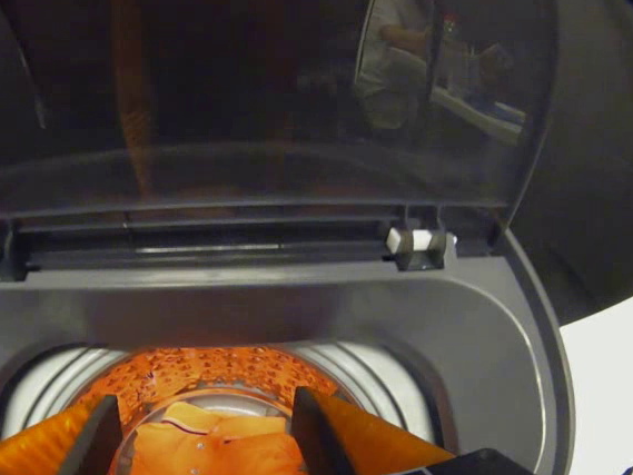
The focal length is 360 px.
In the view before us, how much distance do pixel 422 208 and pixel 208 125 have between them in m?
0.125

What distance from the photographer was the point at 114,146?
0.137 m

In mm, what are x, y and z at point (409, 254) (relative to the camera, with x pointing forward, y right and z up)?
(189, 51, -10)

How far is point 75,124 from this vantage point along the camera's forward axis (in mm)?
123

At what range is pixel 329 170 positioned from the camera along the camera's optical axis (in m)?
0.174

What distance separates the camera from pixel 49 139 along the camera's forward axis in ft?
0.405

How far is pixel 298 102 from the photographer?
5.74 inches

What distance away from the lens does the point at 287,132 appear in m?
0.155

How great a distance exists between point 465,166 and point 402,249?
66mm

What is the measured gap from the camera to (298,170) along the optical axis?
0.170 metres

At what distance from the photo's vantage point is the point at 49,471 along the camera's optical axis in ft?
0.198

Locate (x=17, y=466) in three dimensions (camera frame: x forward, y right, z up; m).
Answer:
(0.055, -0.080, -0.080)

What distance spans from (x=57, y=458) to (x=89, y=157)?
0.146 metres

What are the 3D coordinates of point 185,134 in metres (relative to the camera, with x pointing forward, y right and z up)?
(0.143, -0.055, 0.053)

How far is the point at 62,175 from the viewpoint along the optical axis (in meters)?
0.138
